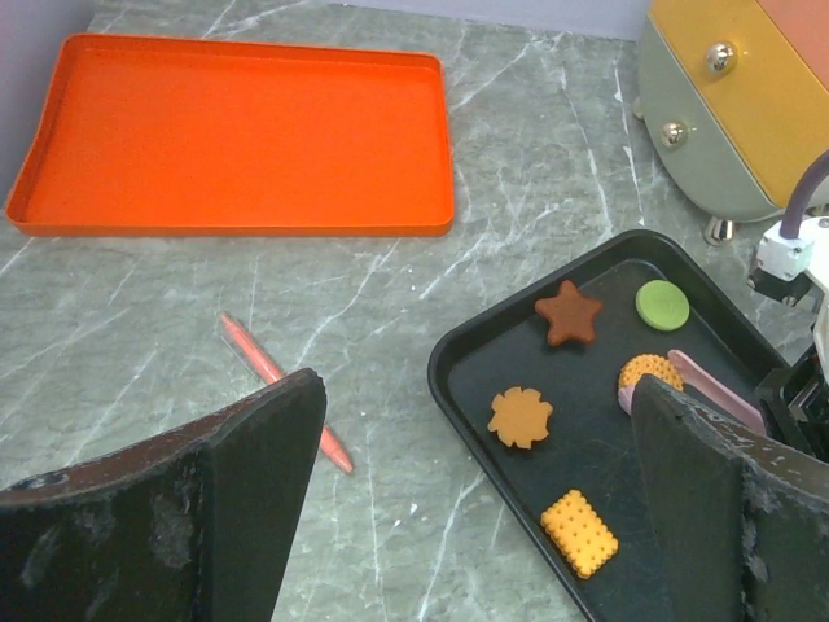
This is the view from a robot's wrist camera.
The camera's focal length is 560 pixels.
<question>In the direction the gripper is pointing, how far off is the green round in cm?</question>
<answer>Projected onto the approach axis, the distance from the fingertips to the green round comes to 21.7 centimeters.</answer>
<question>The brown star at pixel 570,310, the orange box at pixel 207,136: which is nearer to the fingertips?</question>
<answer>Of the brown star at pixel 570,310 and the orange box at pixel 207,136, the one with less distance to the fingertips is the brown star.</answer>
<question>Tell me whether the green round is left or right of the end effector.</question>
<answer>Compared with the jaws, the green round is off to the right.</answer>
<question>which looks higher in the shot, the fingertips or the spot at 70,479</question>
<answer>In the shot, the fingertips appear higher than the spot at 70,479.</answer>
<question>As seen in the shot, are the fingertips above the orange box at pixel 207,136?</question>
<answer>No.</answer>
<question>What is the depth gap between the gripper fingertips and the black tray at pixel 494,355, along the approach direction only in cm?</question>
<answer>Counting only the direction the gripper points, the black tray is ahead of the jaw tips by 15.9 centimeters.</answer>
